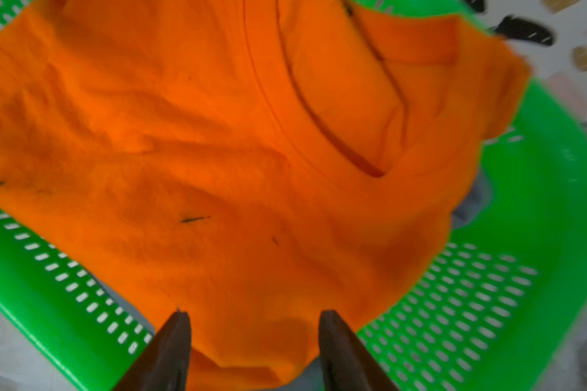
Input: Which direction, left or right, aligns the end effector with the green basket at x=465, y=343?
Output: right
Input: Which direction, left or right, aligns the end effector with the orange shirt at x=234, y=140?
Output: left
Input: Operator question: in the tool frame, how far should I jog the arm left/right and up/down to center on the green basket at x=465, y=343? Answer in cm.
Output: right by 12.0 cm; down by 6.1 cm
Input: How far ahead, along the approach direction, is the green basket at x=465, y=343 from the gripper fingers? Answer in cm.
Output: 3.3 cm
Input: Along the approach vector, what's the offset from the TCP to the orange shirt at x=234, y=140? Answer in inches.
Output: 3.3 in
